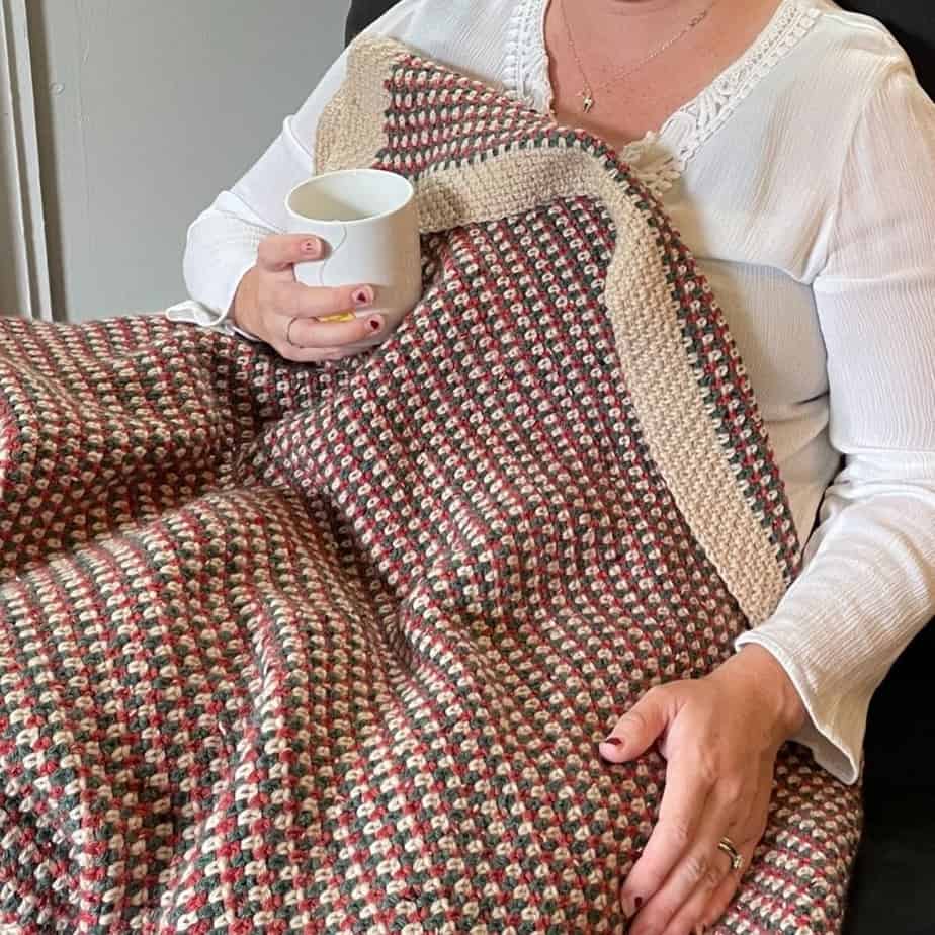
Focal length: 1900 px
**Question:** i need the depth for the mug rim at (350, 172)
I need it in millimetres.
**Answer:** The mug rim at (350, 172) appears at a camera distance of 1262 millimetres.

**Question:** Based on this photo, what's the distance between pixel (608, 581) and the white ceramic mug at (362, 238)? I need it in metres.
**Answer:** The white ceramic mug at (362, 238) lies at a distance from pixel (608, 581) of about 0.268 metres.

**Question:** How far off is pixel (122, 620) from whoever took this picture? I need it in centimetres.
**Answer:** From the lens, pixel (122, 620) is about 110.5 centimetres away.

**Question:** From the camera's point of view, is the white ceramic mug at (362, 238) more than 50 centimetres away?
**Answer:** Yes.

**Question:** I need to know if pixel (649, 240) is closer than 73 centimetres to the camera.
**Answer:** No.

